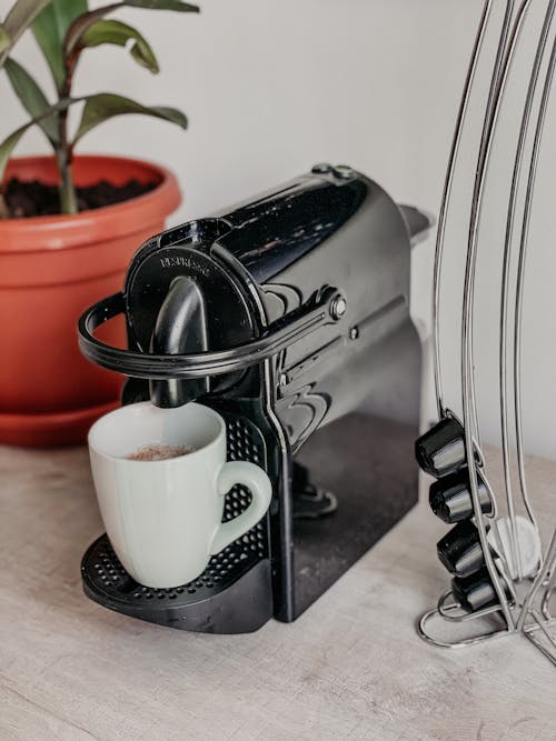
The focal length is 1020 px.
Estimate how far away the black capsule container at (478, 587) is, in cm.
60.0
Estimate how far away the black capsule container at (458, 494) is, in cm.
57.4
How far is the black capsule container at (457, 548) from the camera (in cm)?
58.8
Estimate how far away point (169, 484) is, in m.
0.566
